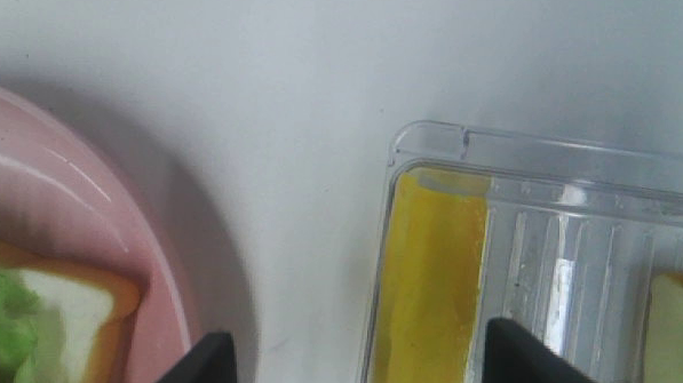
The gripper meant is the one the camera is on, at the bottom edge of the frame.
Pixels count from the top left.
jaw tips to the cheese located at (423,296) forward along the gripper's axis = 6.6 cm
